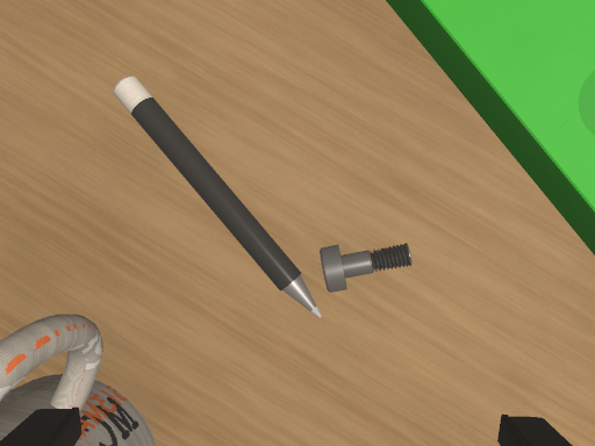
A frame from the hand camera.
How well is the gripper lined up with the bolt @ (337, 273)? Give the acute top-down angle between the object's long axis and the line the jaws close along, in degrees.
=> 12 deg
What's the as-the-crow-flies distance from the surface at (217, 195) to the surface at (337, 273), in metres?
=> 0.05m
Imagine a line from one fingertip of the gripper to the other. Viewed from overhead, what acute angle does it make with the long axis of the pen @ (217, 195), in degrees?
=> 48 deg
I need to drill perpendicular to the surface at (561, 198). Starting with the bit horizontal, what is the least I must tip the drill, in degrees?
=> 0 deg
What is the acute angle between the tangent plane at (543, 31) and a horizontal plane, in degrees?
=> 0 deg
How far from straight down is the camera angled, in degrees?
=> 5 deg
